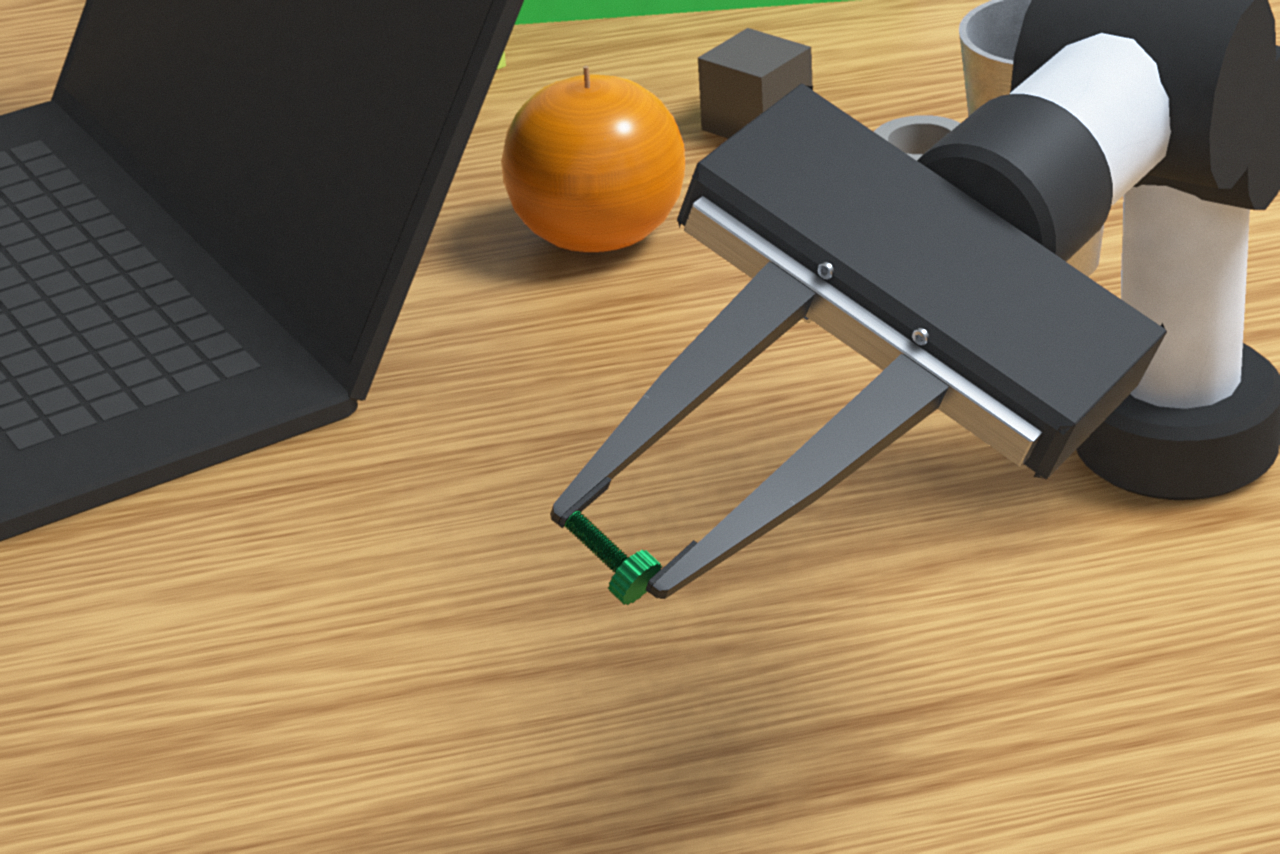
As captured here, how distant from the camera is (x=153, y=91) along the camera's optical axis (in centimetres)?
145.5

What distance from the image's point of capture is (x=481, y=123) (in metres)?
1.513

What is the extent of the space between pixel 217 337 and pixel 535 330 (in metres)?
0.140

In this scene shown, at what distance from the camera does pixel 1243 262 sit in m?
1.171

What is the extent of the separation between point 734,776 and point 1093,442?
231 mm

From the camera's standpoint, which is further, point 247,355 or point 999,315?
point 247,355

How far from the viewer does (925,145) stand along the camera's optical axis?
144.9 centimetres

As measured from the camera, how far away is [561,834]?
105.3 cm

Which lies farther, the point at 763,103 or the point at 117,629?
the point at 763,103

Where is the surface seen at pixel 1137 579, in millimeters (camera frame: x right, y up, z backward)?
(191, -59, -1157)

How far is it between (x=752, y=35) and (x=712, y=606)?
1.380 ft

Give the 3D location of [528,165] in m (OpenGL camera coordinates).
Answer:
(-0.050, 0.118, -1.356)

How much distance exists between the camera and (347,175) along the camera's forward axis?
130.8 centimetres

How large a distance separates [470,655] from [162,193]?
388 mm

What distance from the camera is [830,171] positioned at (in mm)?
897

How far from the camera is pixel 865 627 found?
1142mm
